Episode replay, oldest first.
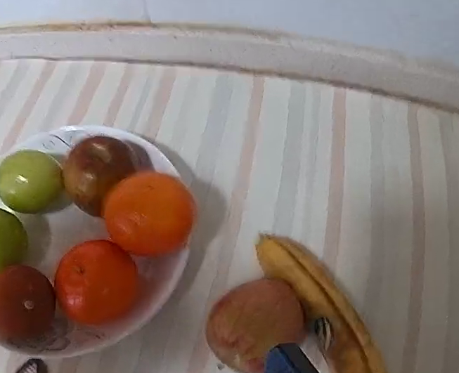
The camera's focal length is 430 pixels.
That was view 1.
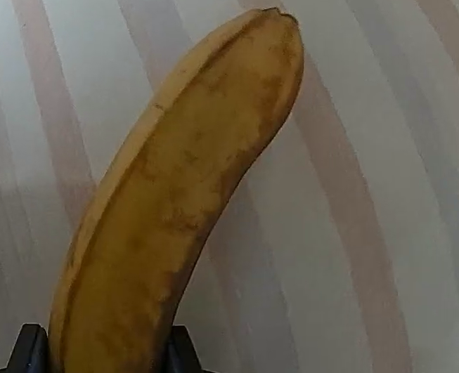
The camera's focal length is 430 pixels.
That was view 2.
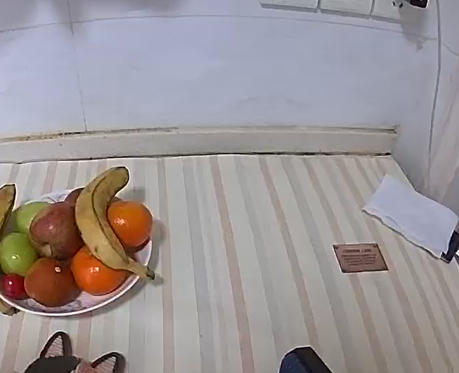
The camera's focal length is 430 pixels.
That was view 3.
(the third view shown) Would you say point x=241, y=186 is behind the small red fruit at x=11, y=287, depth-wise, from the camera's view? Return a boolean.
True
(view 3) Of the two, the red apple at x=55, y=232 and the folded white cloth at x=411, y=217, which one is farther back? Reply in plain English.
Looks like the folded white cloth.
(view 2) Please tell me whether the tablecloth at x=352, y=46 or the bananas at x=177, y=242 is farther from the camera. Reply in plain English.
The tablecloth is further away.
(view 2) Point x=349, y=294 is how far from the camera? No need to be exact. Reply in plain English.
Roughly 5 inches from the viewpoint.
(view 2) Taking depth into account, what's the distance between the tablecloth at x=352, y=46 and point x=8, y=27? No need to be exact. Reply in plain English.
The distance is about 5 inches.
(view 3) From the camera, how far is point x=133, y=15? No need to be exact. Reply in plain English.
About 22 inches from the camera.
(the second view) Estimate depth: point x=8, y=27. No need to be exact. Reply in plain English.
I'd estimate 5 inches.
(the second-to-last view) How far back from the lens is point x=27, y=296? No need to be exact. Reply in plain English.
5 inches from the camera.
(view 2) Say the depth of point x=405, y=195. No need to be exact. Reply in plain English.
Looks like 5 inches.
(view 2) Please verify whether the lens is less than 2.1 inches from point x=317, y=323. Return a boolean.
False
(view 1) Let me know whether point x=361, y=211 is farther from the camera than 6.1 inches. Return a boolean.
True
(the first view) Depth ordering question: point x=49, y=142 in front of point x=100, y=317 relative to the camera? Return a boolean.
False
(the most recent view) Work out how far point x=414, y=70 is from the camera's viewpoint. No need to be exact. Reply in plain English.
Maybe 27 inches.
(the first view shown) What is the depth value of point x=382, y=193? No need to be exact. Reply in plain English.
Roughly 15 inches from the viewpoint.
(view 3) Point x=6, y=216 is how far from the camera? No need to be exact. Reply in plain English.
Its depth is about 19 inches.
